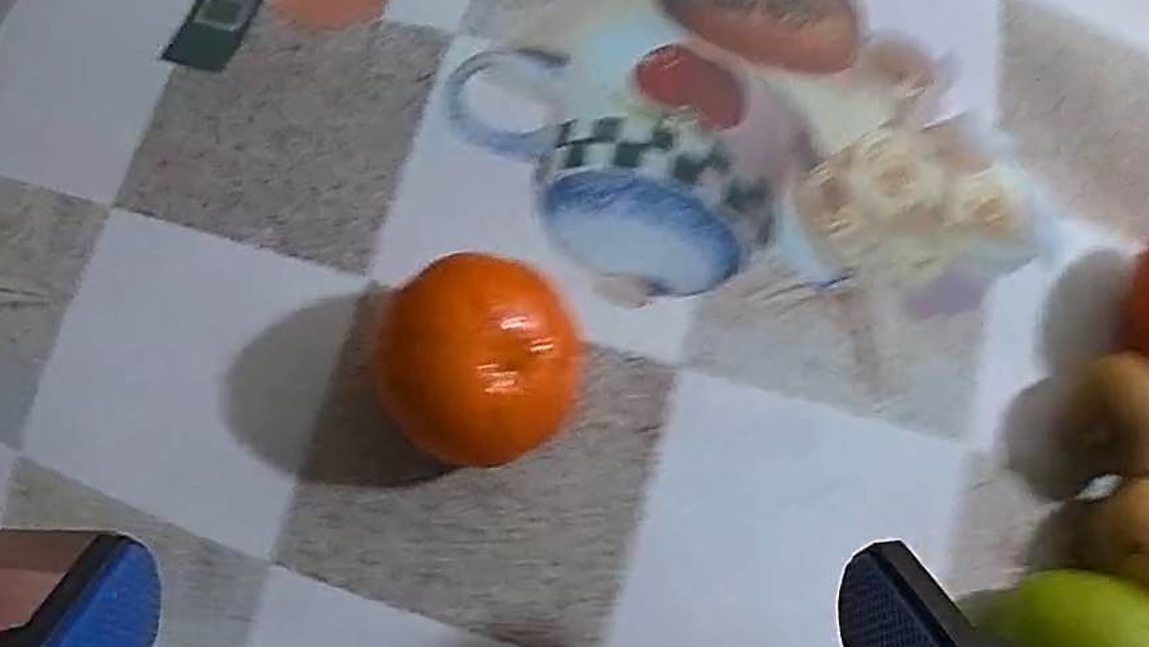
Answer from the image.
If the green fruit seen at (1097, 635) and the orange seen at (481, 346) were accidentally swapped, on which side of the orange seen at (481, 346) would the green fruit seen at (1097, 635) then be, right or left?
left

In the camera's view, which way would the orange seen at (481, 346) need to slide to line up with the green fruit seen at (1097, 635): left or right?
right

